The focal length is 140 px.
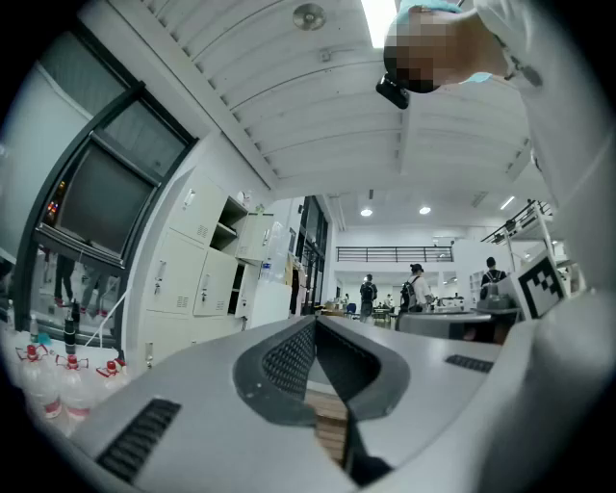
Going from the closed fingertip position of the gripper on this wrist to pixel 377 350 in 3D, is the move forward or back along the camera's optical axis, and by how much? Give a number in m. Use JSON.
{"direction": "back", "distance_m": 0.054}

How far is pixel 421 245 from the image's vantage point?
18.977 feet

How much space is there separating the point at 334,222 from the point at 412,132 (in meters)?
5.748

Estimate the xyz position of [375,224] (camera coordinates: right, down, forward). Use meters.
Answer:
(3.258, -1.035, 6.744)

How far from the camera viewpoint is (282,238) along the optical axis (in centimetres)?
168.6

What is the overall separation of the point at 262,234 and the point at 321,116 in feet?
4.440

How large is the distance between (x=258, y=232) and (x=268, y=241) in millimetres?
117

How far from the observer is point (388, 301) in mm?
5258

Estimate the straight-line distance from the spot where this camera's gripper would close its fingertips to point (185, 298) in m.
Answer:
0.947

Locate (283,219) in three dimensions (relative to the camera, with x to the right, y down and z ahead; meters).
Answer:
(-0.470, -0.485, 2.573)

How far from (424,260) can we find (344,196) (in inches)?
180.82

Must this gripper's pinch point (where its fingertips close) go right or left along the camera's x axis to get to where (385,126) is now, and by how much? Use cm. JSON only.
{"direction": "right", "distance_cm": 79.9}

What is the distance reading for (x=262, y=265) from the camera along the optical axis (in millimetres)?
1380

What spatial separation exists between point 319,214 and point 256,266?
16.214ft

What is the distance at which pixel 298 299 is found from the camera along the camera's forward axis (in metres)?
2.373

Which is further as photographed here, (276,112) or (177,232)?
(276,112)

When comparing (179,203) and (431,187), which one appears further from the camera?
(431,187)

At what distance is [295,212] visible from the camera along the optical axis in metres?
3.043

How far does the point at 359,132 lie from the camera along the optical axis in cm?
131.9

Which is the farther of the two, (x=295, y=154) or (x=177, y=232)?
(x=295, y=154)

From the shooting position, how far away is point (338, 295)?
20.970 feet

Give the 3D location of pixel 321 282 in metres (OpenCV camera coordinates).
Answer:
(0.510, 1.509, 5.837)

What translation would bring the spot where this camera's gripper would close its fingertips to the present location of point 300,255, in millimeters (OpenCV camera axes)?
(-246, 215, 3837)

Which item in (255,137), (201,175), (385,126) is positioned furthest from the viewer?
(255,137)

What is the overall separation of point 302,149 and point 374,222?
236.07 inches

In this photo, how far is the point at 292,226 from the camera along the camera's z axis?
2.879m

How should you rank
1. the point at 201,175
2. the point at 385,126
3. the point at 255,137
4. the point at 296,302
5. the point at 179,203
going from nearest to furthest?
1. the point at 179,203
2. the point at 201,175
3. the point at 385,126
4. the point at 255,137
5. the point at 296,302
